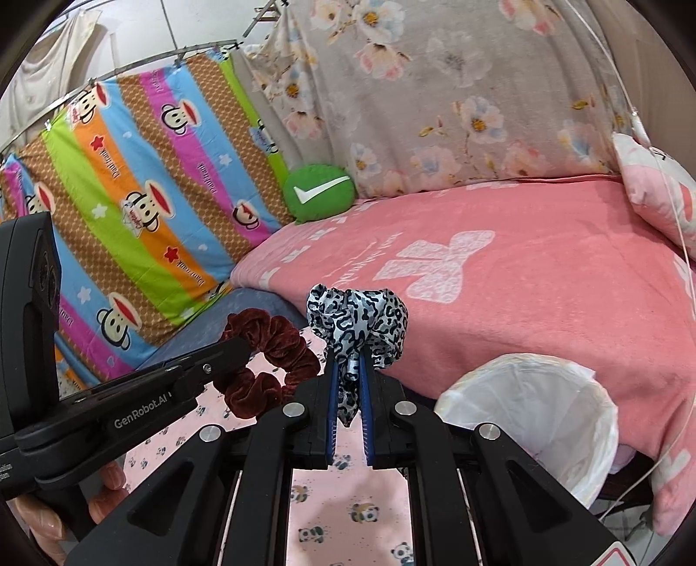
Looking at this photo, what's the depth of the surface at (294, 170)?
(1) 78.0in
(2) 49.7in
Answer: (2)
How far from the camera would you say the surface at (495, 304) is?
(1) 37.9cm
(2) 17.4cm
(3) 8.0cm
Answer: (1)
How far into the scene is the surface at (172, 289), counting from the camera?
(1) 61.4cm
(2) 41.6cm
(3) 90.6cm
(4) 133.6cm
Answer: (3)
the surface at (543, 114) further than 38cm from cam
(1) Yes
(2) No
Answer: (1)
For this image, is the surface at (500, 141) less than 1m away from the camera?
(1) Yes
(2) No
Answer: (1)
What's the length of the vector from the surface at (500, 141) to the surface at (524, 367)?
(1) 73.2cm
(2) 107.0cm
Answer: (1)
